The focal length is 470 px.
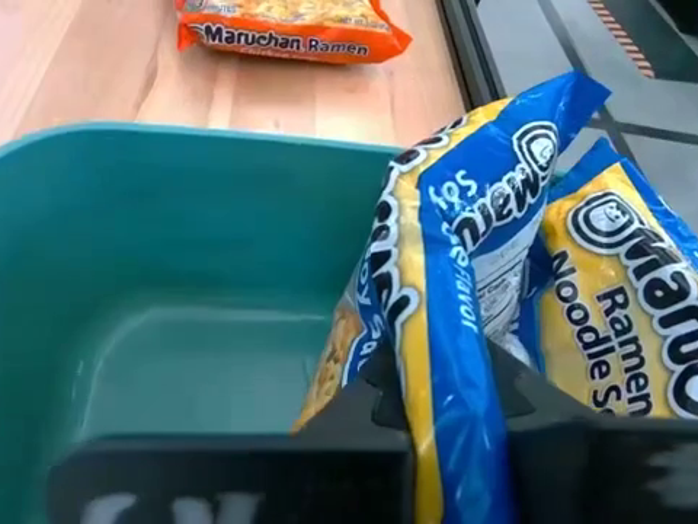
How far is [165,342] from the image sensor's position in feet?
0.590

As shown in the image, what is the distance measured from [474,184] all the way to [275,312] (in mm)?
113

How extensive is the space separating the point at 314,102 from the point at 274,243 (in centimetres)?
13.2

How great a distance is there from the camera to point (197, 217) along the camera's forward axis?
16.0 cm

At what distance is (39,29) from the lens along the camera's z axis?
262 mm

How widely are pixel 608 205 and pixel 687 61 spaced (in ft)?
8.860

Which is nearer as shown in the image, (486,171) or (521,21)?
(486,171)

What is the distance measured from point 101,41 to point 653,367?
301 millimetres

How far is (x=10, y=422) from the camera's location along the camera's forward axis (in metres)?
0.135

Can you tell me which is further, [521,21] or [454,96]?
[521,21]

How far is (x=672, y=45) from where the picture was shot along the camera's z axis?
2.223 m

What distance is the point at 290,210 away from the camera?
16.3 cm

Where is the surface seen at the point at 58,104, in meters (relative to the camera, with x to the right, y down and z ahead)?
(-0.141, -0.077, 0.236)

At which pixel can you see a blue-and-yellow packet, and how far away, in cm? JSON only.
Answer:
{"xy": [544, 262], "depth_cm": 14.2}

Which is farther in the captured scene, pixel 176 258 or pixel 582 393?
pixel 176 258

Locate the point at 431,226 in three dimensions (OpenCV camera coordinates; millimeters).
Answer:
(16, -7, 91)

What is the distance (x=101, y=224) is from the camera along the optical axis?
0.491 ft

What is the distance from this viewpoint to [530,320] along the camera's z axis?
0.142 meters
